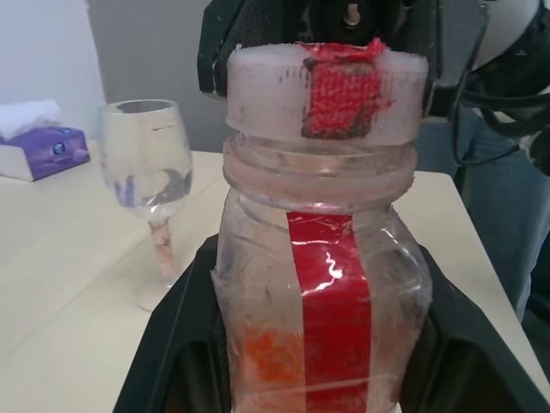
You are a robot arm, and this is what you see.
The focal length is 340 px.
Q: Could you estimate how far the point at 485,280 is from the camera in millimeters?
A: 323 millimetres.
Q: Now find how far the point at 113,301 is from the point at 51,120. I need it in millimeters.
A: 455 millimetres.
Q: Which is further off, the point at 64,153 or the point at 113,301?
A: The point at 64,153.
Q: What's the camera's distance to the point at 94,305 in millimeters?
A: 302 millimetres.
